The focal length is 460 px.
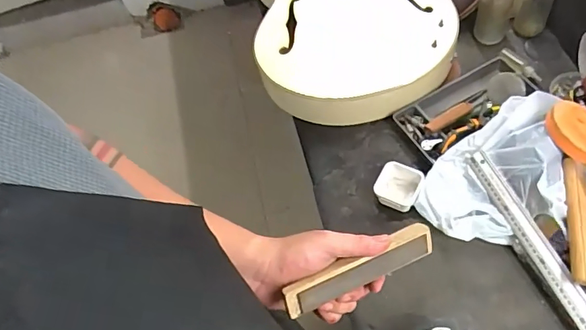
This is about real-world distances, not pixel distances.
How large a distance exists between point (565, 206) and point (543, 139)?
0.12 meters

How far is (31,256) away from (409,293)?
611 millimetres

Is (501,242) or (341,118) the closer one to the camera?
(501,242)

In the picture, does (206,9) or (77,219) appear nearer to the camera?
(77,219)

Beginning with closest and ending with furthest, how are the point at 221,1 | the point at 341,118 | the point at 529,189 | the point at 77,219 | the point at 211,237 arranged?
the point at 77,219 → the point at 211,237 → the point at 529,189 → the point at 341,118 → the point at 221,1

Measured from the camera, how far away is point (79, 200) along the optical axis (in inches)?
10.05

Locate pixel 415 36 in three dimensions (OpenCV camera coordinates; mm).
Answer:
(242, -249, 877)

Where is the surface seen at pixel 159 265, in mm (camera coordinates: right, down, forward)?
(-76, 59, 282)

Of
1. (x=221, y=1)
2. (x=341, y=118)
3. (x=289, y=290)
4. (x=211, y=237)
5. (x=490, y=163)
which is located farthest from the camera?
(x=221, y=1)

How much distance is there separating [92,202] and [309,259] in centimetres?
24.9

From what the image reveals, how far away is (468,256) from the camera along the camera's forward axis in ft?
2.35

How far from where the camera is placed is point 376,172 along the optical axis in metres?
0.84

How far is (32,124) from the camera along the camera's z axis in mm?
265

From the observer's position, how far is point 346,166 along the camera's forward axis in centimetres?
85.4

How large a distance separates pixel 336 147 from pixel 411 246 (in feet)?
1.40

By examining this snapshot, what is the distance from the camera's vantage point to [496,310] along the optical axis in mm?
665

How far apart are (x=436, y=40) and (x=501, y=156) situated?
0.27 m

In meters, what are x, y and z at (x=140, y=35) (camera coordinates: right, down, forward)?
(-0.762, -0.662, 2.536)

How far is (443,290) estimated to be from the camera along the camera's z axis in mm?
702

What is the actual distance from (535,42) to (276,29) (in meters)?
0.56

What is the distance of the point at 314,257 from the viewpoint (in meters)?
0.46

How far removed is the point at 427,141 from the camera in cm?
81.5

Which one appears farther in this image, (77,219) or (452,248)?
(452,248)
